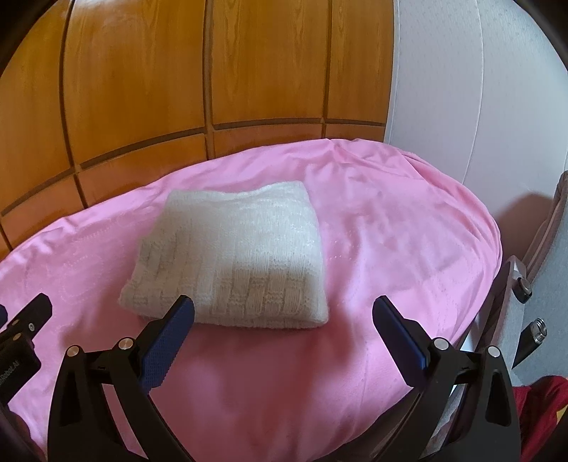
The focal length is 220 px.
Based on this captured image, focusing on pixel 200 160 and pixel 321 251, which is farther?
pixel 200 160

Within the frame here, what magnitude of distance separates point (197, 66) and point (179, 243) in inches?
17.44

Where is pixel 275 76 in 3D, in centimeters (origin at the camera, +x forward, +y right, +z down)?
(48.1, -3.0, -44.4)

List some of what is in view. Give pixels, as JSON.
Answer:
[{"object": "white padded panel", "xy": [479, 107]}]

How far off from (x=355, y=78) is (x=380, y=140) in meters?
0.32

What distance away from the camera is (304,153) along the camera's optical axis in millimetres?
591

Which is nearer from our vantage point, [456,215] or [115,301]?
[115,301]

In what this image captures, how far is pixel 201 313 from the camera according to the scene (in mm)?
194

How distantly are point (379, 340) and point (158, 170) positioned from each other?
1.902 feet

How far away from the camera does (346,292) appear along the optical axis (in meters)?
0.26

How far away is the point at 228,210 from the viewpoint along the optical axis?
283mm

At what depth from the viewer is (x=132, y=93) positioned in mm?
332

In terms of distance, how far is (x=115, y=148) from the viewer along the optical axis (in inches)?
15.02

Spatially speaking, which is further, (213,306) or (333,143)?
(333,143)

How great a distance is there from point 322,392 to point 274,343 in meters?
0.07

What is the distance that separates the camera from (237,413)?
0.489ft

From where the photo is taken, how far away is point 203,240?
24.1 centimetres

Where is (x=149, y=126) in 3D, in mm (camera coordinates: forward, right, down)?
(404, -328, -271)
